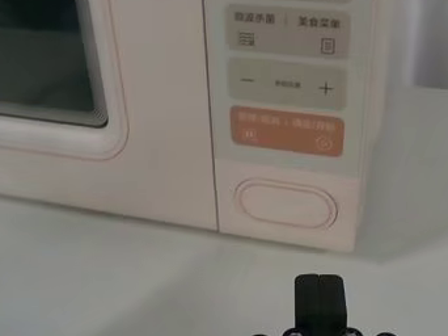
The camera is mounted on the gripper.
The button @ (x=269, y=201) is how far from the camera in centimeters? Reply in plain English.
About 28.6 cm.

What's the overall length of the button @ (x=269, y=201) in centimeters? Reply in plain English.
I make the button @ (x=269, y=201) about 5.7 cm.

